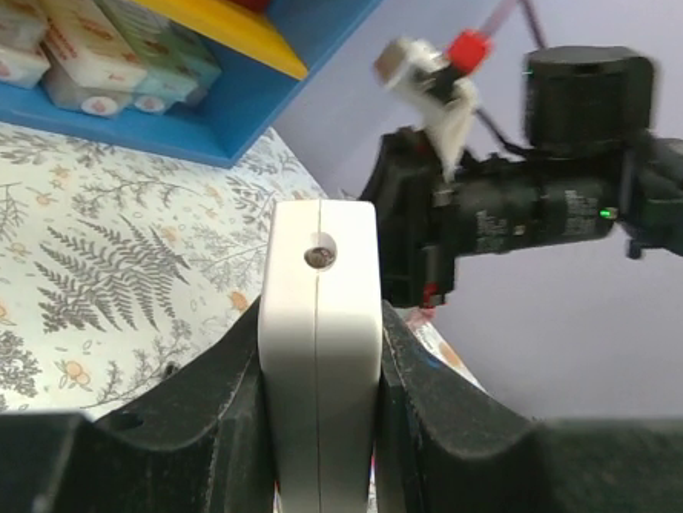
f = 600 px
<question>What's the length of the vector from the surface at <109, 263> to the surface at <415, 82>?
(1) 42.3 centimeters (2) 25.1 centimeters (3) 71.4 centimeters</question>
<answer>(2)</answer>
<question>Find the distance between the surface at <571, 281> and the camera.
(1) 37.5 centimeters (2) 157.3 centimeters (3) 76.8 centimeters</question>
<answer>(3)</answer>
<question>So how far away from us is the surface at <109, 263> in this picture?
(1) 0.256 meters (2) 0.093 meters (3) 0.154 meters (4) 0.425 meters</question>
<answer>(4)</answer>
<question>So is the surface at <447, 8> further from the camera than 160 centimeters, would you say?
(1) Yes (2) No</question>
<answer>(2)</answer>
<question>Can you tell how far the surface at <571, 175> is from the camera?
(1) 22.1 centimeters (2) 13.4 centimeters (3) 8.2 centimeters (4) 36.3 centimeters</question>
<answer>(4)</answer>
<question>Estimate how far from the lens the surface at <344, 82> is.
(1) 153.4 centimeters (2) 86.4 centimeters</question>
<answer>(2)</answer>
